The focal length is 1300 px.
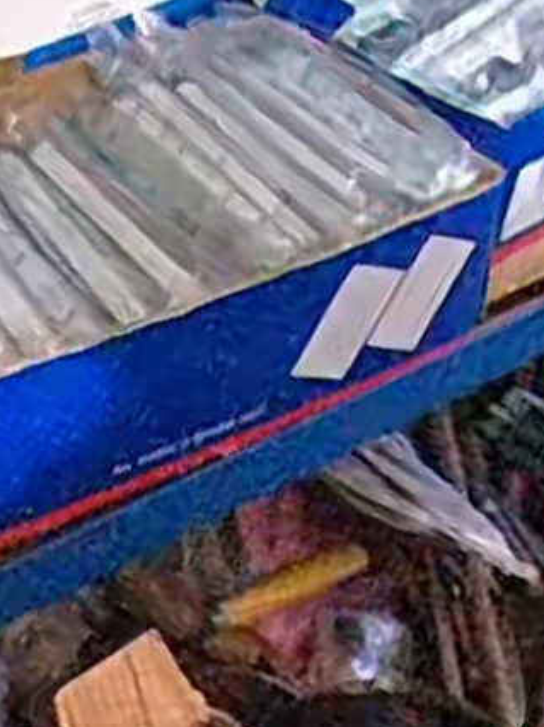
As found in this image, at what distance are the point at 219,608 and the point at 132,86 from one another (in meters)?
0.570

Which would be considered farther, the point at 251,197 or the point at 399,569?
the point at 399,569

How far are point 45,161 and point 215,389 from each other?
4.86 inches

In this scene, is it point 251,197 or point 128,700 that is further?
point 251,197

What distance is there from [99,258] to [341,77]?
5.39 inches

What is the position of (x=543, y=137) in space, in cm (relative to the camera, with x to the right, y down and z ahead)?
(11.2, -9.3, 54.9)

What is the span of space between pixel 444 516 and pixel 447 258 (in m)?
0.515

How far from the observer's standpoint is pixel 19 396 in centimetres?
41.3

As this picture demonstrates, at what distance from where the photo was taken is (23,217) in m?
0.490

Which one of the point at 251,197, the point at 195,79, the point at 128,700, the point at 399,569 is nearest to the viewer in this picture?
the point at 128,700

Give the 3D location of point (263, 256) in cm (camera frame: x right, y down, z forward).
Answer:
(-0.3, -3.7, 45.8)

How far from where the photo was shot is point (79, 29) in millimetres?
563

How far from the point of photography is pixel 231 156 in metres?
0.508

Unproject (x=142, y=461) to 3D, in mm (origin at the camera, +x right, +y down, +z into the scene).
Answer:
(-47, 36, 469)

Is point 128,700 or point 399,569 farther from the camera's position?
point 399,569

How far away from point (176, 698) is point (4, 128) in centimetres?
25.0

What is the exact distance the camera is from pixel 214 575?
40.15 inches

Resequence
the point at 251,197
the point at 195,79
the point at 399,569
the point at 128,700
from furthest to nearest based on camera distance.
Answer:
the point at 399,569, the point at 195,79, the point at 251,197, the point at 128,700

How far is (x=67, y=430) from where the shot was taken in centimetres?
43.6

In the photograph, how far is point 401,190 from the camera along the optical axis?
0.483m

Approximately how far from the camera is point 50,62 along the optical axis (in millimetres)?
541

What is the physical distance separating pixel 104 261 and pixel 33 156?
72 millimetres

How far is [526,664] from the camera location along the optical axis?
1.010 m
